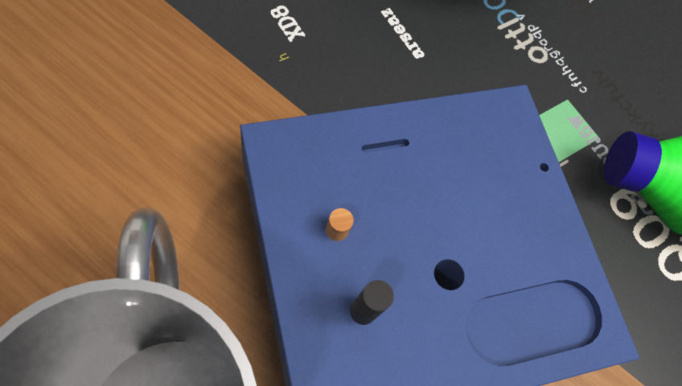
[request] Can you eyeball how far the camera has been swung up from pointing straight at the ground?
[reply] 24°
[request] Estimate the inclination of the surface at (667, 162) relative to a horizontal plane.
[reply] 33°
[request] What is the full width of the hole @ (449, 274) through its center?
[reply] 1.4 cm
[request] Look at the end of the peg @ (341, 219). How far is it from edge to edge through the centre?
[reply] 1.0 cm
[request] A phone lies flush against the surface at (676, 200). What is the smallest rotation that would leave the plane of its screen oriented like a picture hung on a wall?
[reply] 15°
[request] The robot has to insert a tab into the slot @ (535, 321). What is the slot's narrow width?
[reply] 3.0 cm
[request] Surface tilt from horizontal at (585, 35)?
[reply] 0°
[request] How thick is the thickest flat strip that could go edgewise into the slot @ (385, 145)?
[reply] 0.4 cm
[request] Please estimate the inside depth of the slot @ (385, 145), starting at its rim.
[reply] 0.5 cm
